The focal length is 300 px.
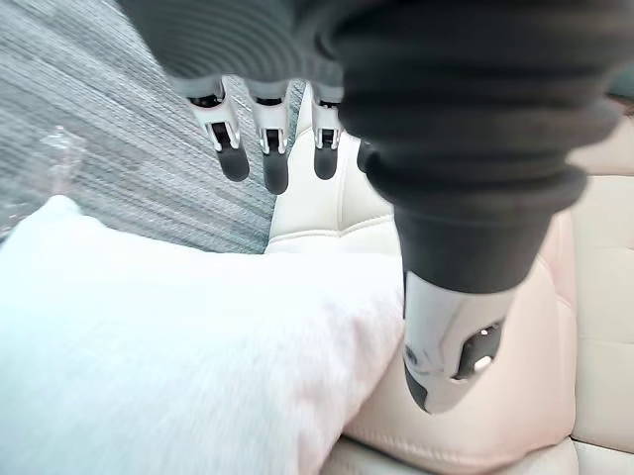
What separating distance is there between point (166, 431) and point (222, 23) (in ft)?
0.430

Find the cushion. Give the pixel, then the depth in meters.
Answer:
(150, 367), 0.124 meters

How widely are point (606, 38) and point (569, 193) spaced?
0.090ft

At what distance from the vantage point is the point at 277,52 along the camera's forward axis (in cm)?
6.3

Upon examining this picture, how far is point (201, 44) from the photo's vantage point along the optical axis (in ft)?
0.221

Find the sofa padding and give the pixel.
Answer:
(475,417)

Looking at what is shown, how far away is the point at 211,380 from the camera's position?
12.4 cm

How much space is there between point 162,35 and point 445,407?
14.8 cm

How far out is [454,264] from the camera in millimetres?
66

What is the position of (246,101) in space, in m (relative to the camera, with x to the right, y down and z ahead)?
(-0.137, -0.251, 0.525)

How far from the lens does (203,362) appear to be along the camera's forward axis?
4.99 inches

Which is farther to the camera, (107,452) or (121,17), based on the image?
(121,17)

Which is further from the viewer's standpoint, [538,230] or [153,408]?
[153,408]

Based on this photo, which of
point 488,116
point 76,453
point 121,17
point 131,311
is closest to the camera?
point 488,116

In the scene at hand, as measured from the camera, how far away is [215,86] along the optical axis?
0.112m

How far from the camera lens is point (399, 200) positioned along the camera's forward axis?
0.208 feet

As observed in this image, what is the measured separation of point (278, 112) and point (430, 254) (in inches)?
4.88

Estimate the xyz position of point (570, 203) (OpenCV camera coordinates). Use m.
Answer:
(0.053, -0.009, 0.064)

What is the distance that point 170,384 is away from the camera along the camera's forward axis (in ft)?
0.396
